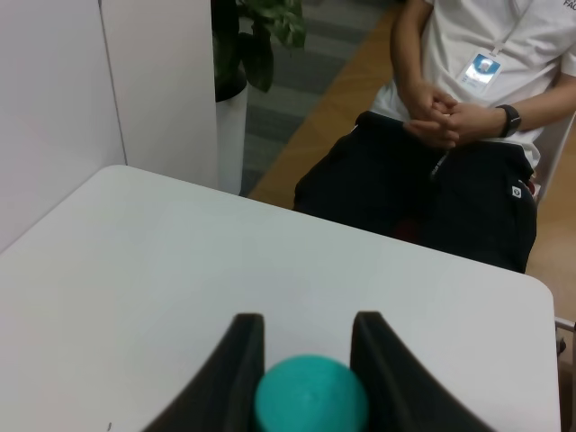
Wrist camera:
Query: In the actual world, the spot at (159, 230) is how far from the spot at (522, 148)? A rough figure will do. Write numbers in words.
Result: thirty-two inches
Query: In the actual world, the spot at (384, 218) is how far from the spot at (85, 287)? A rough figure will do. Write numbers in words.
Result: twenty-eight inches
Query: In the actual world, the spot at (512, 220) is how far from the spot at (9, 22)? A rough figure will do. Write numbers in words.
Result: thirty-three inches
